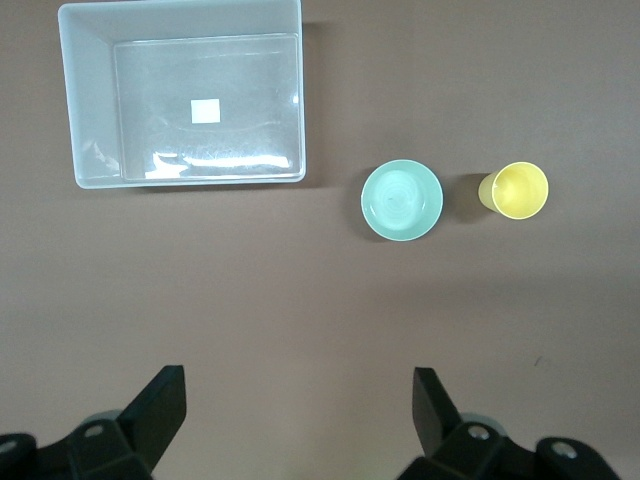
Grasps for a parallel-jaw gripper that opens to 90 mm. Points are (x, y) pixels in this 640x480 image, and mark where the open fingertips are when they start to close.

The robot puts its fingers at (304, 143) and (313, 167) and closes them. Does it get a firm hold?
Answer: No

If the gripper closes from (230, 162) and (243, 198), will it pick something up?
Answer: Yes

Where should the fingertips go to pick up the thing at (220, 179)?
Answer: [[229, 168], [238, 191]]

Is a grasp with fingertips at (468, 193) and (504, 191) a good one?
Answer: Yes

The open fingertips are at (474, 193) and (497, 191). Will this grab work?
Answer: Yes

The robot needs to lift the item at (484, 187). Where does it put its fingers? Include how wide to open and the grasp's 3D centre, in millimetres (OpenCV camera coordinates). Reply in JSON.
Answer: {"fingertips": [[475, 195], [497, 191]], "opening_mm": 33, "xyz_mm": [240, -75, 569]}

